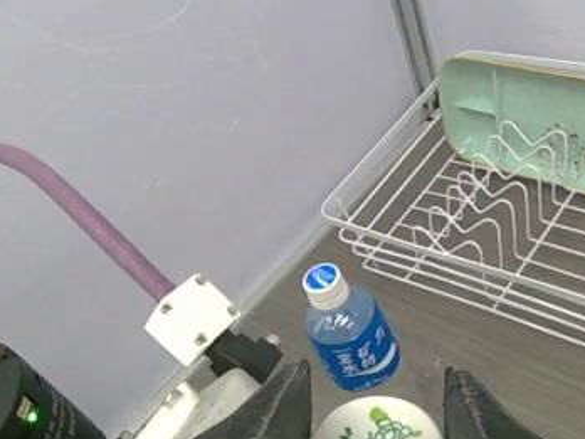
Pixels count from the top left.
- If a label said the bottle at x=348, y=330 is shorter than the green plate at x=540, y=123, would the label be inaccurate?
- no
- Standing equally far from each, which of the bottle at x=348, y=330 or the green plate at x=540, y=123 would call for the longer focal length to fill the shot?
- the bottle
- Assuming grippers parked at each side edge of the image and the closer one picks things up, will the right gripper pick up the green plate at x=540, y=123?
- yes
